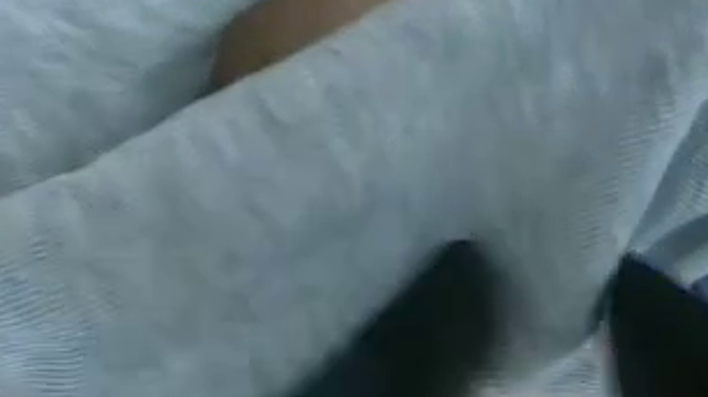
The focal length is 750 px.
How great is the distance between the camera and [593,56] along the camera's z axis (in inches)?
3.34

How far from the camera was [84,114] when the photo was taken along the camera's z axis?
0.316 feet

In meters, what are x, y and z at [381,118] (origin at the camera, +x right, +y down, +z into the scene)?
(0.004, -0.010, 0.089)

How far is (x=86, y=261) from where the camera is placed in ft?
0.30

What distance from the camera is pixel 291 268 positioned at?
0.10m

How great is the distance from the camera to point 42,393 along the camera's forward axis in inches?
3.90

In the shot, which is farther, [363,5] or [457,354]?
[363,5]

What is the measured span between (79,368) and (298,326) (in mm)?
26

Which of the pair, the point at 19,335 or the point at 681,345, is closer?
the point at 681,345

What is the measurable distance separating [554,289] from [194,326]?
4.5 centimetres

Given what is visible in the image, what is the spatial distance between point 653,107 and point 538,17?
0.02m

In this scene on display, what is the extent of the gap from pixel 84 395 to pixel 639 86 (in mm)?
78

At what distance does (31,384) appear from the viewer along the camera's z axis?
0.322 feet

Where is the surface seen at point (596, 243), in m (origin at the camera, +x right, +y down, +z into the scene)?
(0.030, 0.006, 0.089)

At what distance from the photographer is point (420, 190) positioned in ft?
0.30

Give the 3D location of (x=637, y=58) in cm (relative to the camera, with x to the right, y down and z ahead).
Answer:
(3.3, -1.6, 8.3)

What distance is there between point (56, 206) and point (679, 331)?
0.07 meters

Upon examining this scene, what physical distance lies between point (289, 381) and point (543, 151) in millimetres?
44

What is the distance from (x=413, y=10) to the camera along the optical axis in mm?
88

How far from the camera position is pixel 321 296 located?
3.81 inches
